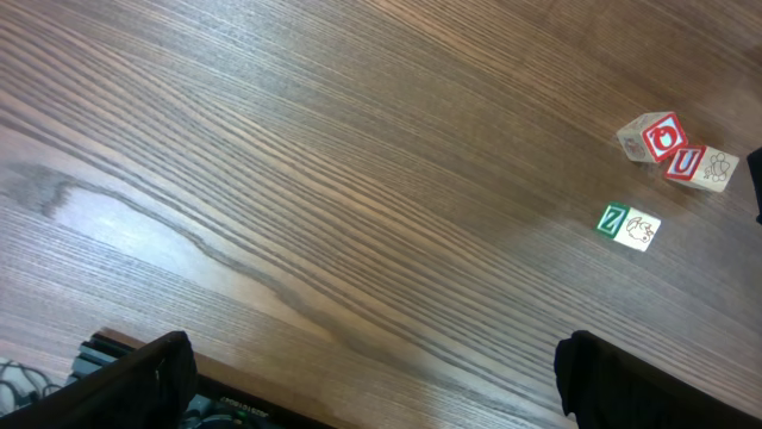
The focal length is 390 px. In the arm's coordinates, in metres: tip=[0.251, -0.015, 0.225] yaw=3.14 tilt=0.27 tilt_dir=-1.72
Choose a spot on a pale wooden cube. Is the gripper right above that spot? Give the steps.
Pale wooden cube: at (651, 137)
Going straight down, the gripper lands at: (370, 202)
Gap right in the picture ≈ 0.220 m
Gap up in the picture ≈ 0.056 m
Picture right, in the arm's axes = (cos(yaw), sin(yaw)) = (cos(3.14), sin(3.14)) = (-1.000, 0.002)
Picture up, in the arm's axes = (-sin(yaw), cos(yaw)) = (-0.002, -1.000)
Move = gap right * picture right + gap up * picture up = 0.220 * (-1.000, 0.002) + 0.056 * (-0.002, -1.000) = (-0.220, -0.056) m
Target = tip + move = (0.251, -0.015) + (-0.220, -0.056) = (0.031, -0.071) m
Length of the move = sqrt((-0.220)^2 + (-0.056)^2) = 0.227 m
Lined up (within 0.02 m)? 0.227 >= 0.02, so no
